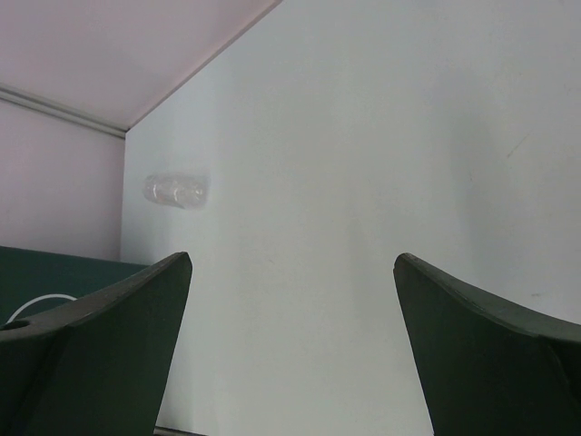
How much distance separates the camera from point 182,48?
740 millimetres

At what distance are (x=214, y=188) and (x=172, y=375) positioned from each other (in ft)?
1.167

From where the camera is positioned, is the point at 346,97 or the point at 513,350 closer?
the point at 513,350

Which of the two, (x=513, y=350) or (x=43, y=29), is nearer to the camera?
(x=513, y=350)

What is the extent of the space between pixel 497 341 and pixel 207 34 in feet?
2.568

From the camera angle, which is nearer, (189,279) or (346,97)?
(189,279)

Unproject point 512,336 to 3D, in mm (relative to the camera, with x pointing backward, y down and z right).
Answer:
(-69, 23, 43)

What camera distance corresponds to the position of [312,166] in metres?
0.510

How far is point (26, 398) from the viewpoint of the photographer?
0.206 feet

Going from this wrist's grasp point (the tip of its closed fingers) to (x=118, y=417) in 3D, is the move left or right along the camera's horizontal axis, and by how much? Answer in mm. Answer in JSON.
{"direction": "left", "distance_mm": 45}

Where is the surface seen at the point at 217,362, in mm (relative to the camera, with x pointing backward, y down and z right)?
(-577, 233, -126)

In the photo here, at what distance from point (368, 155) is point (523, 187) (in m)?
0.178

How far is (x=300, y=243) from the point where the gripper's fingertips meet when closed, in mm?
353

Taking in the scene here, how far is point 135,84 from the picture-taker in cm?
82.5

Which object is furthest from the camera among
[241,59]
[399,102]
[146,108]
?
[146,108]

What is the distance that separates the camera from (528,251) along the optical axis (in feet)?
1.063

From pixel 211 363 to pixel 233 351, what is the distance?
2.46 inches

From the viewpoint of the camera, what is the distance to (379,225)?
1.400ft

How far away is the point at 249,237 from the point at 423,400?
13.16 inches

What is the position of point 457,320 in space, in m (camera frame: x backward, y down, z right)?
(-0.093, 0.026, 0.043)

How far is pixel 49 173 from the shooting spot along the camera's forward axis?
2.758ft

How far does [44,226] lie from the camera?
80.4 cm

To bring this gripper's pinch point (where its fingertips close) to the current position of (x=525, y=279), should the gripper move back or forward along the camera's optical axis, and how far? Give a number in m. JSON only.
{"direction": "forward", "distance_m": 0.173}

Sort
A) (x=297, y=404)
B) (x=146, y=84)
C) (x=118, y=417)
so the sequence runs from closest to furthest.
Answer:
(x=118, y=417) < (x=297, y=404) < (x=146, y=84)

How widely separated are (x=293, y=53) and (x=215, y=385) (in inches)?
21.78

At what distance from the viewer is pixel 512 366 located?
0.069 metres

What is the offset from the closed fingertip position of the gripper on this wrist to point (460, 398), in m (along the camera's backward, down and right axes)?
(0.058, 0.030, 0.045)
